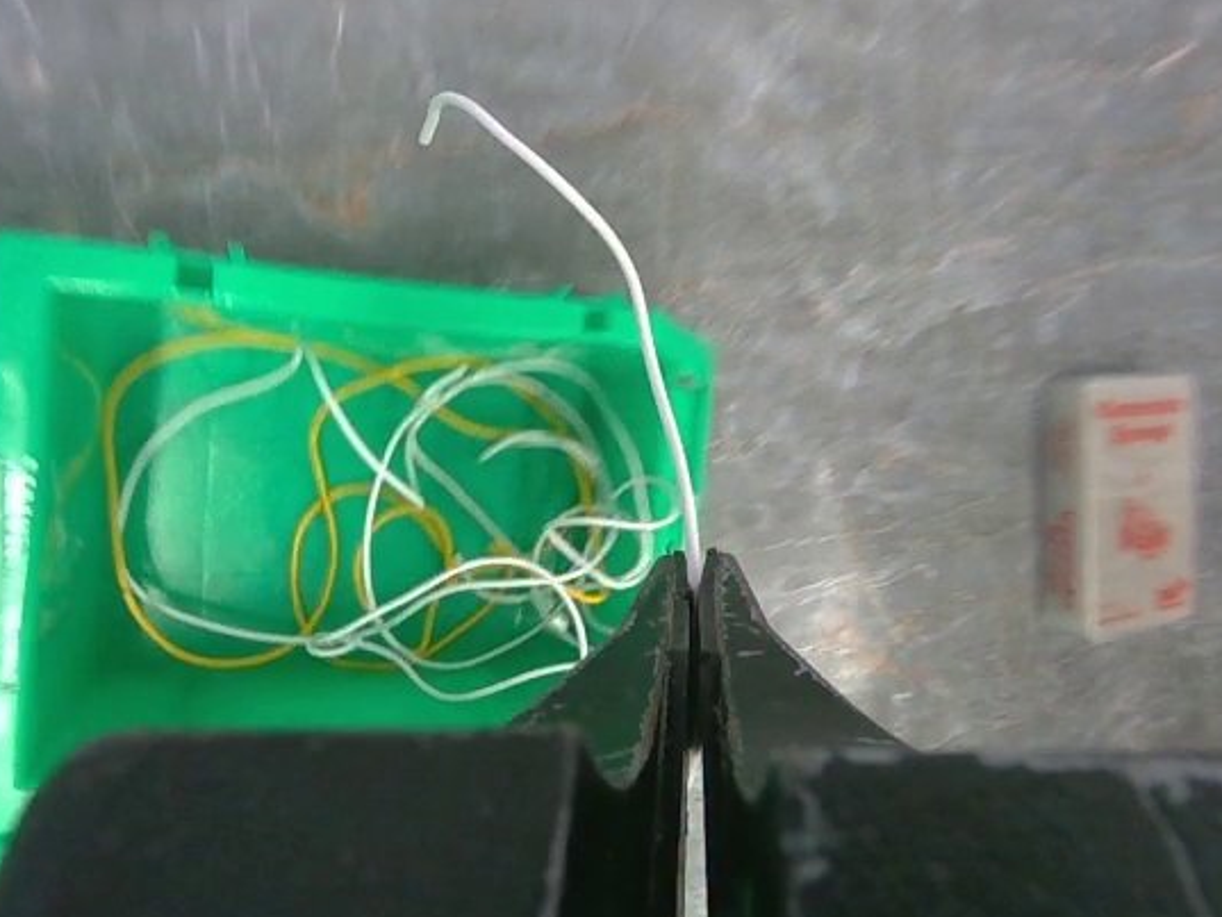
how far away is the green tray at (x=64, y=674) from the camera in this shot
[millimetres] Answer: Around 202 millimetres.
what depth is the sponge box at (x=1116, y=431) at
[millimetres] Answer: Around 375 millimetres.
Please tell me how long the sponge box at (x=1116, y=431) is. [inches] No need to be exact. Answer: Around 4 inches.
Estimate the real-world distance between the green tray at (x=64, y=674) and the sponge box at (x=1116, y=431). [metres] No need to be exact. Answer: Around 0.37 metres.
